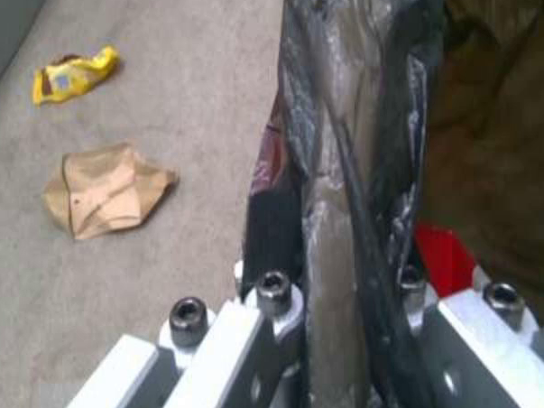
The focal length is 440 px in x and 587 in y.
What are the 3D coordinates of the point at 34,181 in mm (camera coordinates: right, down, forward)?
(-395, -28, 742)

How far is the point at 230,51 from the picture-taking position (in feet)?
2.928

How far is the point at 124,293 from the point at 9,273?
7.28 inches

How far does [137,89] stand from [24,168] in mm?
226

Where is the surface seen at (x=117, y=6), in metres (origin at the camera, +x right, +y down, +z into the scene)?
(-0.374, -0.358, 1.059)

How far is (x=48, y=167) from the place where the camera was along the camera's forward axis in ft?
2.495

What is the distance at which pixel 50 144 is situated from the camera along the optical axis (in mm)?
791

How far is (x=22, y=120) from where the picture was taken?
0.845 meters

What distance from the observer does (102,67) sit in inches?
34.47

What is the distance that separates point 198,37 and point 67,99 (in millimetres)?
281

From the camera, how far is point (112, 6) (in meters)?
1.062

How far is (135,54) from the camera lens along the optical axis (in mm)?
939

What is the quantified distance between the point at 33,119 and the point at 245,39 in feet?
1.400

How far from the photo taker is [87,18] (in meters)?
1.047

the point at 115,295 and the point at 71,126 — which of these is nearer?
the point at 115,295

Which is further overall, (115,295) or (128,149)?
(128,149)

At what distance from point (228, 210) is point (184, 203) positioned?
0.073m

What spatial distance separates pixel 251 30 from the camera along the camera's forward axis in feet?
3.018

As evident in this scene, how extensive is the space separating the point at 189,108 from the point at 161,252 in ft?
0.851

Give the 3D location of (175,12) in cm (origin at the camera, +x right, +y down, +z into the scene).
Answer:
(-22.2, -33.1, 100.8)
